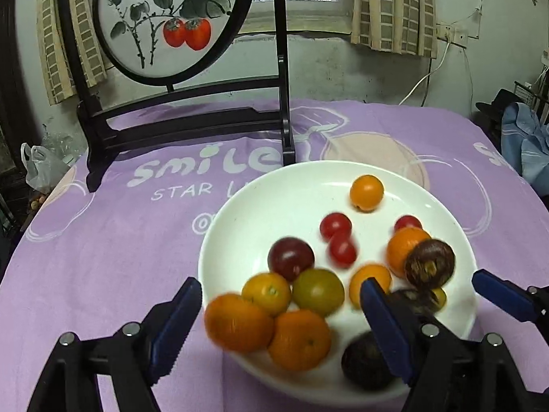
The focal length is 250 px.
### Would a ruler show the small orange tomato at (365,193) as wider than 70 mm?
no

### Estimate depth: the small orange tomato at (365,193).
24.8 cm

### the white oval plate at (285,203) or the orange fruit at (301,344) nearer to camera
the orange fruit

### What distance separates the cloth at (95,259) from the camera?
23.1 cm

